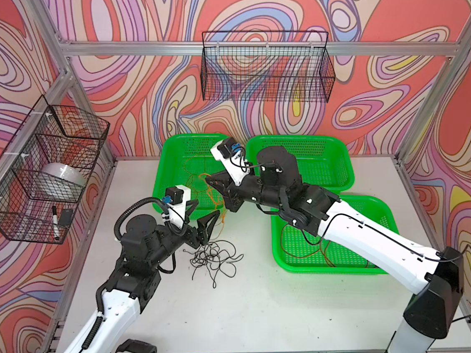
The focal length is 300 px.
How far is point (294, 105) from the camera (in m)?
1.12
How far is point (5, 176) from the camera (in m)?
0.67
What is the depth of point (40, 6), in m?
0.81
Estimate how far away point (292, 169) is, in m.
0.54
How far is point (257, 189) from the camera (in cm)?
60.3
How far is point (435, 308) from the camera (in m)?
0.44
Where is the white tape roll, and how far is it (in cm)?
(67, 180), 71.5 cm
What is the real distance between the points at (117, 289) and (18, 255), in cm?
39.5
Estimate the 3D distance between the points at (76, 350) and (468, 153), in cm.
109.3
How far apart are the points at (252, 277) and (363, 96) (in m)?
0.74
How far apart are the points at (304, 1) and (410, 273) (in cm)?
77.6
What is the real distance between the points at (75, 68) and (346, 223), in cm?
96.3
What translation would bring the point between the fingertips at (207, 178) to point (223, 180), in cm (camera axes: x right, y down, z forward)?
4.1, 0.7, -6.1
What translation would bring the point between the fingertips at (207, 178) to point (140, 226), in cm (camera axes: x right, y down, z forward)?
-11.2, 9.4, -11.9
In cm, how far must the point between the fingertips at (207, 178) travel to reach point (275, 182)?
20.3
